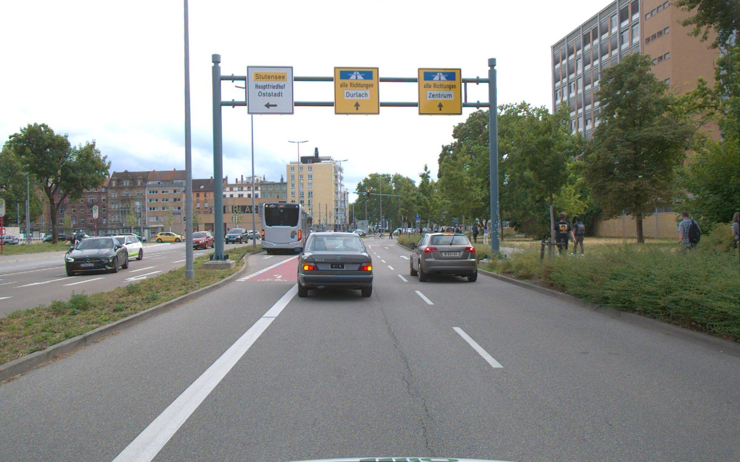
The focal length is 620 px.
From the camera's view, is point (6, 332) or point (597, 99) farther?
point (597, 99)

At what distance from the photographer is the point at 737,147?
23.5m

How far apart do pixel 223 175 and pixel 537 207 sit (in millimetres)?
36132

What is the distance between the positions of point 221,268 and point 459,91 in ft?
36.6

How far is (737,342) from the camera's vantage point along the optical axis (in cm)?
765

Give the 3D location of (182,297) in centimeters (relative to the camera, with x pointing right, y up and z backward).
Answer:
(-398, -137, -1281)

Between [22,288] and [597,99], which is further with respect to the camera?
[597,99]

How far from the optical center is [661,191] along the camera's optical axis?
35.8 m

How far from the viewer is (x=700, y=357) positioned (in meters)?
7.34

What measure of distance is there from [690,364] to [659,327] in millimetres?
2710

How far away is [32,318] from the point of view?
9.79m

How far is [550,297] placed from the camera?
14.1 metres

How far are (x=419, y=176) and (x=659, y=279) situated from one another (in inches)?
1425

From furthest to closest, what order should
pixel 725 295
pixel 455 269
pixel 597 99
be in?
1. pixel 597 99
2. pixel 455 269
3. pixel 725 295

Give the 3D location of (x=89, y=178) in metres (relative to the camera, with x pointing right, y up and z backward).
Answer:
(-27.24, 4.44, -59.18)

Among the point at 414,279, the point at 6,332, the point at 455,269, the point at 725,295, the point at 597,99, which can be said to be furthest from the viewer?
the point at 597,99

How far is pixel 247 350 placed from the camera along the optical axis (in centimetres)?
782

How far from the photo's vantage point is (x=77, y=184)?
61834 mm

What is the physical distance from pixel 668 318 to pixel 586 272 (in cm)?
310

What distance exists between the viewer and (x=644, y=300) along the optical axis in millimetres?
10183

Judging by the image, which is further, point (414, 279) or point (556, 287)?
point (414, 279)

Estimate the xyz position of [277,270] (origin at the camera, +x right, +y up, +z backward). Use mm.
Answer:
(-3699, -1557, -23371)

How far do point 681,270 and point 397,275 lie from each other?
12.2 m
